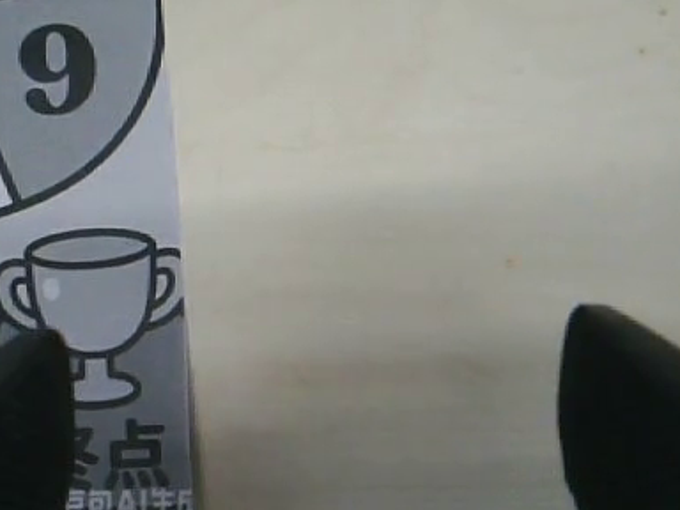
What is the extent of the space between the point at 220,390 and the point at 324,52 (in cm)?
8.6

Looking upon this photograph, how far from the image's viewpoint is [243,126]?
0.210 metres

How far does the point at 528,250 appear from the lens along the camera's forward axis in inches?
8.19

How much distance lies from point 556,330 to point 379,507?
0.192ft

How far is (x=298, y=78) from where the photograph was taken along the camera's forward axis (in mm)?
208

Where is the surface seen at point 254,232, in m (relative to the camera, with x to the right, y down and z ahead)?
(-0.021, -0.005, 0.211)

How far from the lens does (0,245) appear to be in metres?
0.215

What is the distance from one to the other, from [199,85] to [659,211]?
4.40 inches

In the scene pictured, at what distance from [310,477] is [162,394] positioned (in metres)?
0.041

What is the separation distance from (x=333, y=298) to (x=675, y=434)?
12.4cm

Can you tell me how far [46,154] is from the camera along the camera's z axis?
21.3 cm

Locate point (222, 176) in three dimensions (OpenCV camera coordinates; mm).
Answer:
(-29, -19, 211)

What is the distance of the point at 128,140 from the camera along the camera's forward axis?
21.2 centimetres

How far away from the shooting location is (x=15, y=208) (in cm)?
21.4

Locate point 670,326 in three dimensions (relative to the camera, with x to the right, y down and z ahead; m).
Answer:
(0.075, 0.016, 0.207)

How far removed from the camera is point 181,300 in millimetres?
213

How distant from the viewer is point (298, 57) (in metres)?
0.208

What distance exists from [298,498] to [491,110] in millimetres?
103
